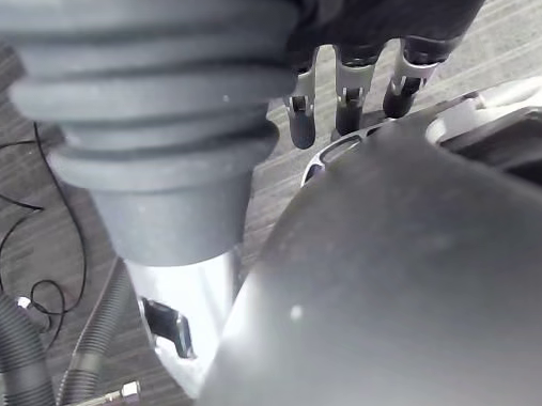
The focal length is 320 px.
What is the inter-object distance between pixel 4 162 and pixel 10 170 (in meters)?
0.021

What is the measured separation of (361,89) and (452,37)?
0.085 meters

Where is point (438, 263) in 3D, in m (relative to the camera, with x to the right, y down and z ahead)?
(0.034, 0.012, 0.063)

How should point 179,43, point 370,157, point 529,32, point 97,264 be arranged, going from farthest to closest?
1. point 97,264
2. point 529,32
3. point 370,157
4. point 179,43

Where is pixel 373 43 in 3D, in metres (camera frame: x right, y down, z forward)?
(0.039, -0.061, 0.128)

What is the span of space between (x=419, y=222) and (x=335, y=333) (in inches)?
1.10

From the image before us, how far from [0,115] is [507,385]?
3.288 ft

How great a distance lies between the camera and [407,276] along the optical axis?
0.064 meters

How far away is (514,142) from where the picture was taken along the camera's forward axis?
9.5 centimetres

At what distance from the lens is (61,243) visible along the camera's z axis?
78.2 cm

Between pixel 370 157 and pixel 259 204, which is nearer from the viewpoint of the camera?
pixel 370 157

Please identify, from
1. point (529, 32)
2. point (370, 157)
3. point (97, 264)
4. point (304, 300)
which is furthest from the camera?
point (97, 264)

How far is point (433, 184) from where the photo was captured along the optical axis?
65mm

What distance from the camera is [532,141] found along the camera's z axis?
0.089 metres

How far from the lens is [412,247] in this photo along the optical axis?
0.069m

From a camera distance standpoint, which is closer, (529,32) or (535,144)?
(535,144)

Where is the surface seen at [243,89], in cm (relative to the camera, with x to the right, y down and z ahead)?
(-0.4, -1.5, 4.6)

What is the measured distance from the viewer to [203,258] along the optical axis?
0.163 ft

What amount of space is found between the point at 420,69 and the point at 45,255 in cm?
90.5

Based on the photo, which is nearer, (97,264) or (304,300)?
(304,300)

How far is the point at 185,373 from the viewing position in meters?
0.062

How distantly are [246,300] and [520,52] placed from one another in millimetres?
700

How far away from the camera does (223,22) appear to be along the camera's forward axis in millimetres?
41
